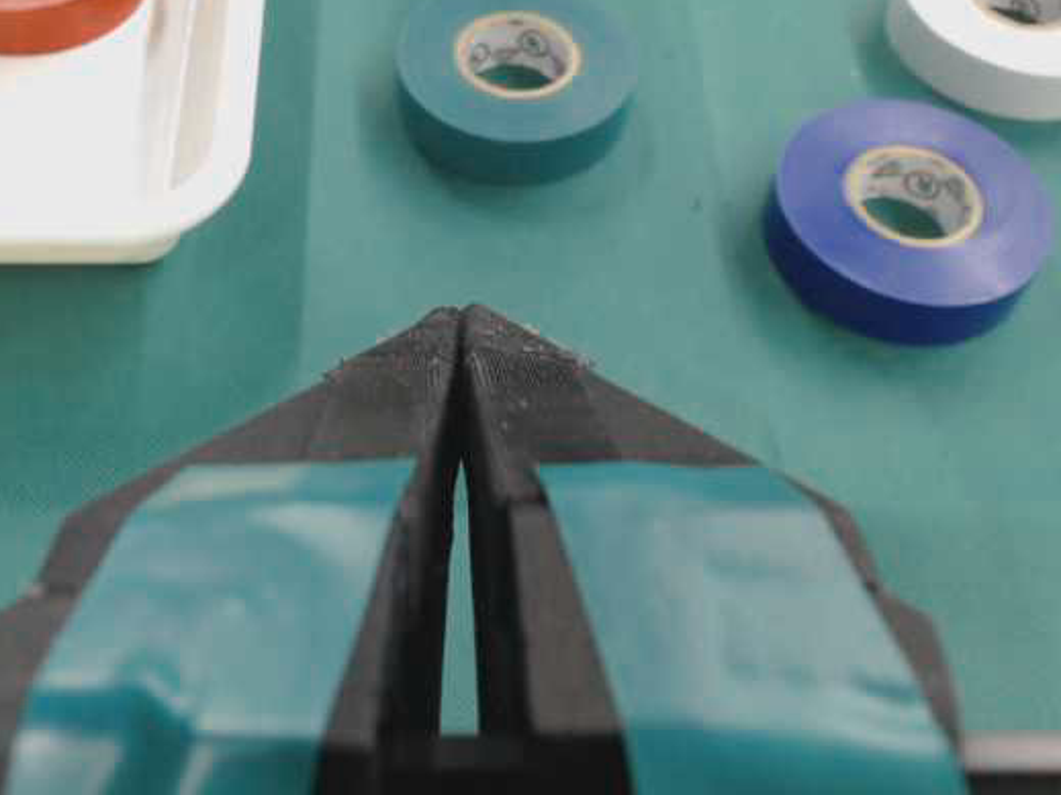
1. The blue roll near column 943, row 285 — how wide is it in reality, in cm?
6.4
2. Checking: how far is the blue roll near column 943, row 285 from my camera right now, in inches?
11.9
